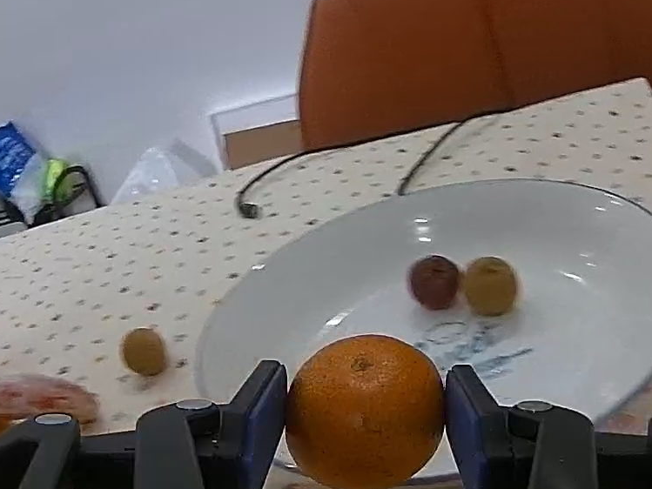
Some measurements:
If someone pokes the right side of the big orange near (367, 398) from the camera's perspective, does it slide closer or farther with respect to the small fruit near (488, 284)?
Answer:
farther
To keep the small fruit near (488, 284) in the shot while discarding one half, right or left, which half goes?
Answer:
left
